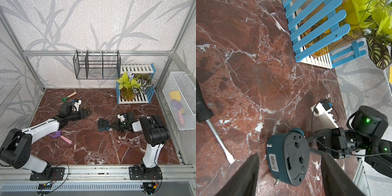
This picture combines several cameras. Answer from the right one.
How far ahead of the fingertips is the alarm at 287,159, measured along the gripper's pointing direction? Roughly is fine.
~6 cm

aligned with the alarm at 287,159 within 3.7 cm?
no

